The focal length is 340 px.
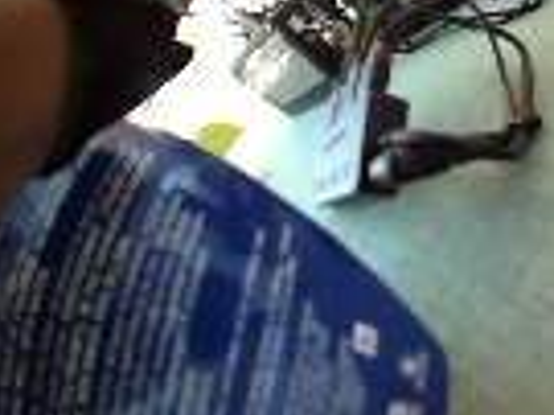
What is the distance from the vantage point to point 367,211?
176mm

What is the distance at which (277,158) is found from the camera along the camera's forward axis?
370 millimetres

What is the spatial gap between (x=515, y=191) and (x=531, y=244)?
25mm

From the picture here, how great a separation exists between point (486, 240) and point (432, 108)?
4.11 inches

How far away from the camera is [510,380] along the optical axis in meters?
0.071

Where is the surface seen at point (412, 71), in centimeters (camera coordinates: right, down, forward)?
(9.0, -10.6, 22.8)

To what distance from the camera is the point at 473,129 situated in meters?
0.145

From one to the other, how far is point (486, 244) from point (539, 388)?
0.183 feet

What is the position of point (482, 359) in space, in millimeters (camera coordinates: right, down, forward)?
(63, 44, 82)

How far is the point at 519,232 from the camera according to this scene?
0.317 feet

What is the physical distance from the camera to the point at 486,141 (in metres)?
0.108

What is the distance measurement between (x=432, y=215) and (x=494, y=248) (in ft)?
0.121

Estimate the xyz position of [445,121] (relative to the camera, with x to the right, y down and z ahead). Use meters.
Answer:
(0.086, -0.052, 0.167)

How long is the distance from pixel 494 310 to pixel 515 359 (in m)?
0.019

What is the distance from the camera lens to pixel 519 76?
0.455 ft

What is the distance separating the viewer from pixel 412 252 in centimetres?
13.4

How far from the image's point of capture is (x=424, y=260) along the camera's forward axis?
0.125 m

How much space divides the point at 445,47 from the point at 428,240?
0.543 ft
